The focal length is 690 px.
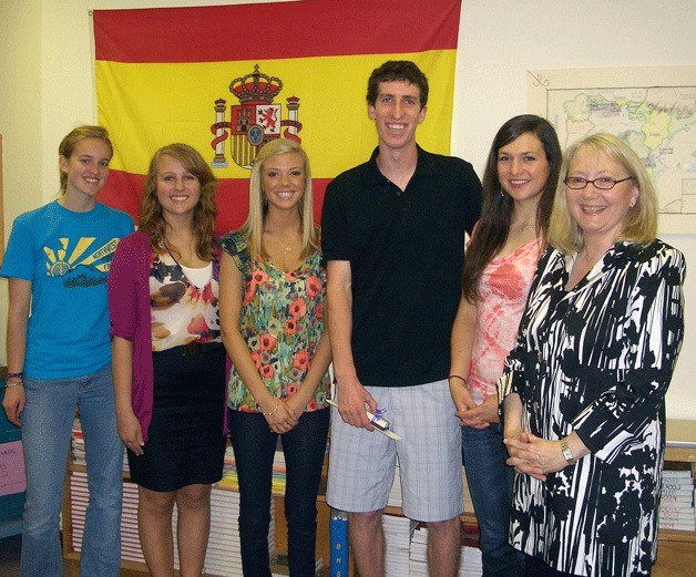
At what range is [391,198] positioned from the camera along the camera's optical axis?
2.12 meters

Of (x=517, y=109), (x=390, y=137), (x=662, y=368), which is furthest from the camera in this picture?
(x=517, y=109)

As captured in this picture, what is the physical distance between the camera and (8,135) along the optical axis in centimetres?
354

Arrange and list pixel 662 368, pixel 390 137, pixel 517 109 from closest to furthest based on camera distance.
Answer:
pixel 662 368 < pixel 390 137 < pixel 517 109

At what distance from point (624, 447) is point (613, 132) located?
5.54ft

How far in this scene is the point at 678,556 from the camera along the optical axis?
7.97 ft

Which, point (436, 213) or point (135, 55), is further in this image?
point (135, 55)

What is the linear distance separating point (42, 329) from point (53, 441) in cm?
39

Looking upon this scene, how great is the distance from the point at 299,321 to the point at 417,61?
129 centimetres

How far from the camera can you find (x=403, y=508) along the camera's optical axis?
2152mm

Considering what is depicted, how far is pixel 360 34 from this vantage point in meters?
2.90

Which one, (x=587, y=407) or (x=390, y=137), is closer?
(x=587, y=407)

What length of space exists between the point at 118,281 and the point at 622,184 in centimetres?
156

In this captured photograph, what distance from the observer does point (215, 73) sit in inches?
123

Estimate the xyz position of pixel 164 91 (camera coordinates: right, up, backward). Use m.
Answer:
(-0.85, 0.91, -3.18)

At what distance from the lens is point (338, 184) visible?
2.23 m

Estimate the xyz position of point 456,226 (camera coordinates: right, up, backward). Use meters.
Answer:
(0.34, 0.19, -2.13)

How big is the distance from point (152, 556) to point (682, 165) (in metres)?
2.42

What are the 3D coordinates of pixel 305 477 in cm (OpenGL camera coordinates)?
(-14, -61, -220)

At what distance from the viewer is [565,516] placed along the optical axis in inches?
56.8

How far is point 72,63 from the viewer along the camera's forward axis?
3.38 meters

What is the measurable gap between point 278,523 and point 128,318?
3.69 ft

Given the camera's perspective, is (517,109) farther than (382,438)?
Yes
